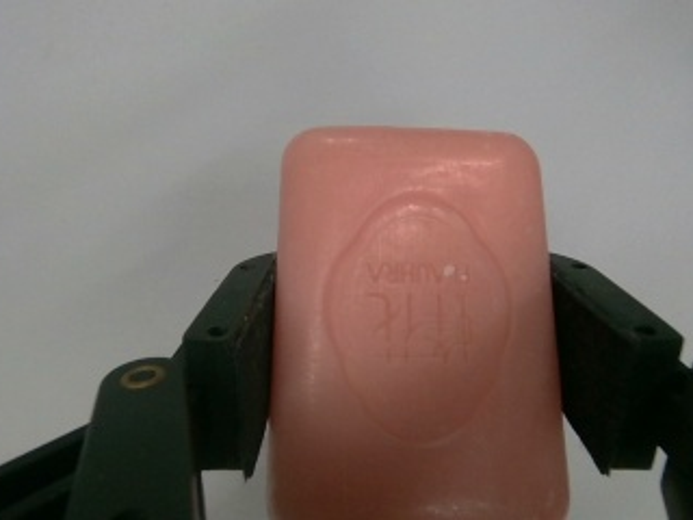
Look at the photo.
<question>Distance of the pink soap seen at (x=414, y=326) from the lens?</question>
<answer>75 millimetres</answer>
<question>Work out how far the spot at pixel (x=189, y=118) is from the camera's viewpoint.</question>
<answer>172 millimetres</answer>
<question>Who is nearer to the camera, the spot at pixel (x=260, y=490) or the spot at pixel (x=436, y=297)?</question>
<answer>the spot at pixel (x=436, y=297)</answer>
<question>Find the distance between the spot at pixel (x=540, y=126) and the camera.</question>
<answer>175 millimetres</answer>
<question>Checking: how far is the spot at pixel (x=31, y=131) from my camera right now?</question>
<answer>169 millimetres</answer>
